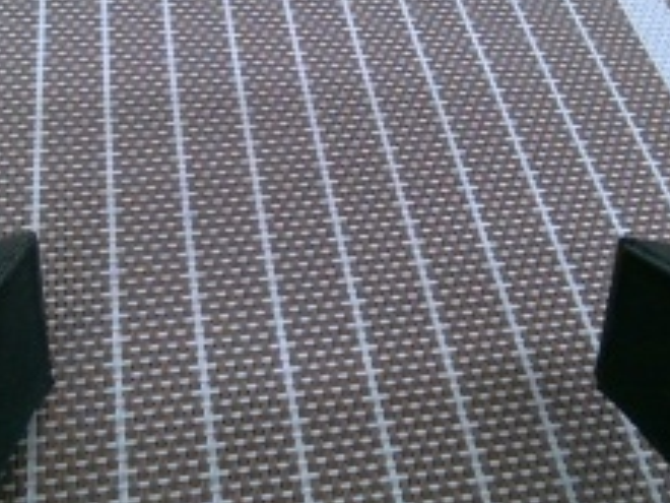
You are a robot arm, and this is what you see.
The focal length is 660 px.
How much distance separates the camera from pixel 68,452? Maybe 9.1cm.
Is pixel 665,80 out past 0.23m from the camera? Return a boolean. False
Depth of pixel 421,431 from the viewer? It's roughly 10.2cm from the lens.
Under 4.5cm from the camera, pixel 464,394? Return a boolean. False
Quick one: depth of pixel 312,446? 9.8cm, roughly.
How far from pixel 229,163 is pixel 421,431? Close to 5.6cm.
